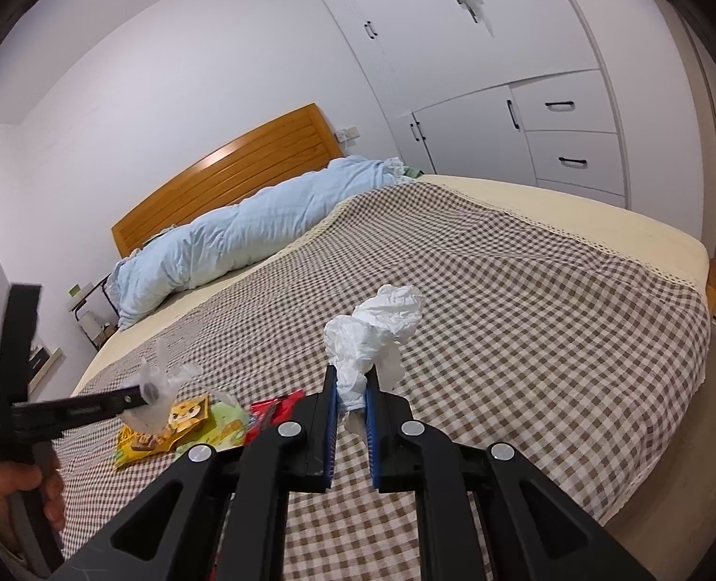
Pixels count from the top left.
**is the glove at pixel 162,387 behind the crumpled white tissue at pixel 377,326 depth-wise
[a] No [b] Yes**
b

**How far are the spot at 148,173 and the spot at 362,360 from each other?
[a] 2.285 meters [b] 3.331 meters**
a

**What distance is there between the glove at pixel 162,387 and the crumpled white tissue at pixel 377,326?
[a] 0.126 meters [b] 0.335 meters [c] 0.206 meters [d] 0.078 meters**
c

